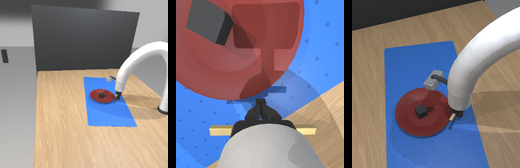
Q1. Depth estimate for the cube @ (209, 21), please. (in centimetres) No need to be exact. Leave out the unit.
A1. 9

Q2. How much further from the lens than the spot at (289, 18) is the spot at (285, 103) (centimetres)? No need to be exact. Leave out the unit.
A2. 5

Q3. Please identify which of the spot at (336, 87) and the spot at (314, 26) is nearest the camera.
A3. spot at (314, 26)

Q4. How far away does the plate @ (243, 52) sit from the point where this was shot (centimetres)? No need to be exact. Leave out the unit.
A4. 13

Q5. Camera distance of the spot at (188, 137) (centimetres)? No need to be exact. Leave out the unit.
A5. 18

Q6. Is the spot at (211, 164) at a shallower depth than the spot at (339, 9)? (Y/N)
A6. N

